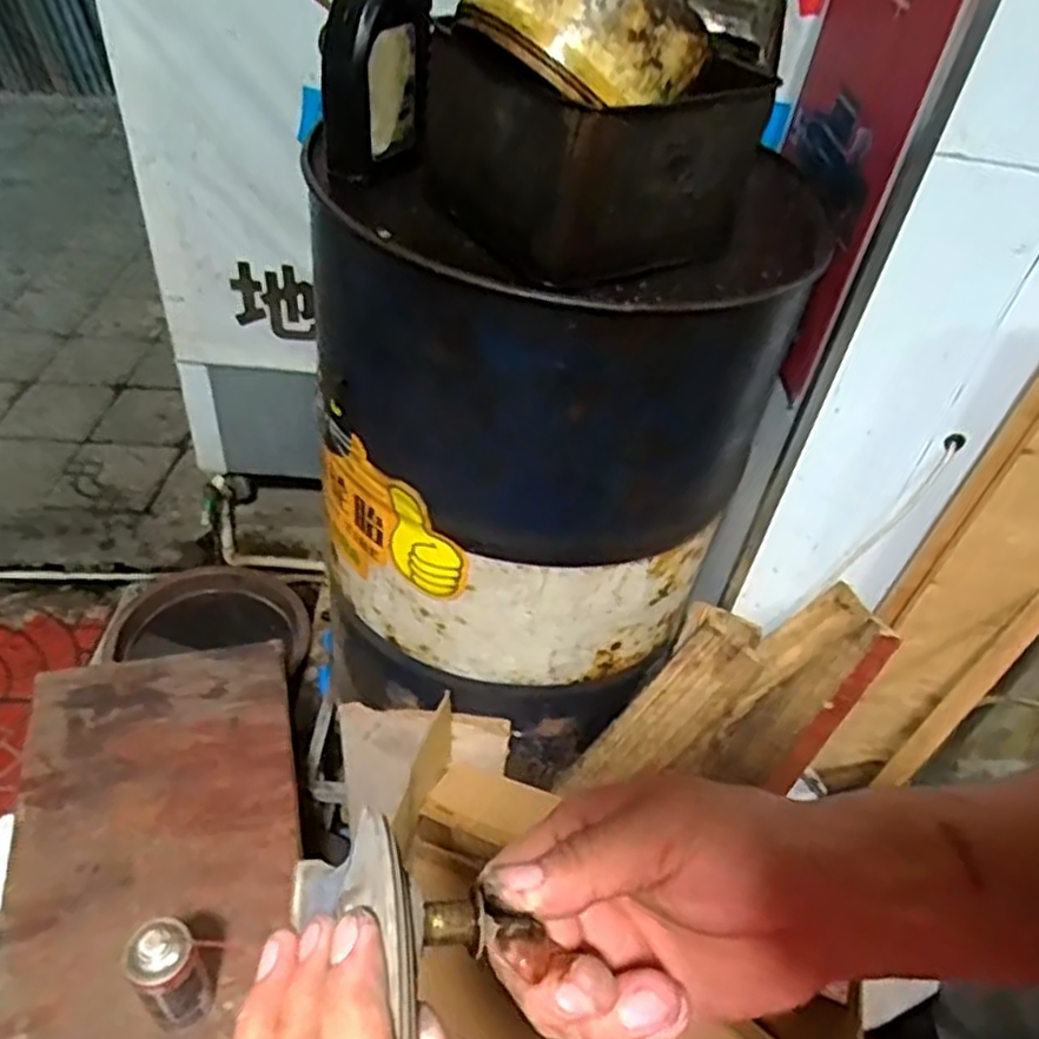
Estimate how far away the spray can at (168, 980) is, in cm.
88.6
